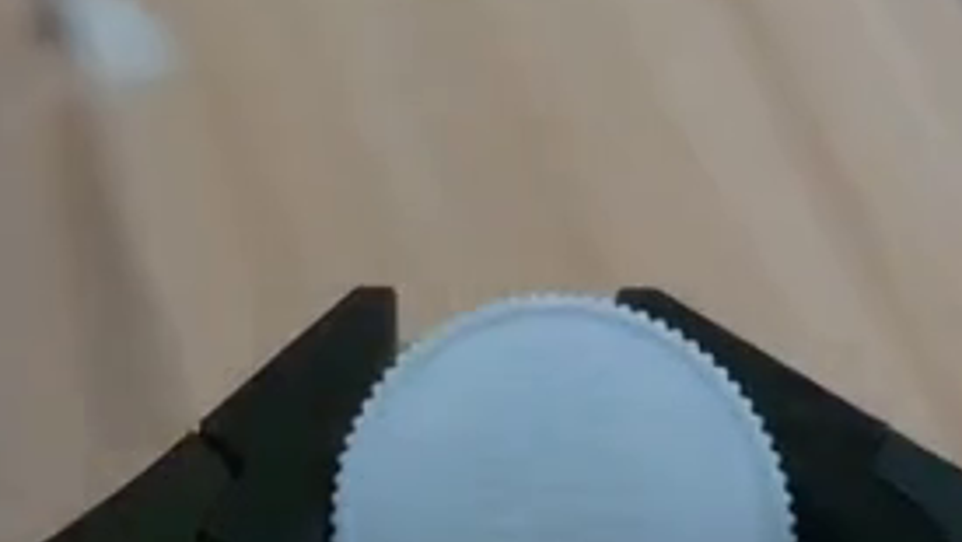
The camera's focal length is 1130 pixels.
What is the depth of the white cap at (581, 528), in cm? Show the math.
Physical size ~ 2.7 cm
Endpoints: (337, 528), (792, 528)
Size in pixels = 792 - 337 = 455 px
Distance = focal length * physical size / size in pixels = 1130 * 2.7 / 455 = 6.7 cm
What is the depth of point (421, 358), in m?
0.070
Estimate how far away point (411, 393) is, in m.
0.069
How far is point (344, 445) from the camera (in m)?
0.072
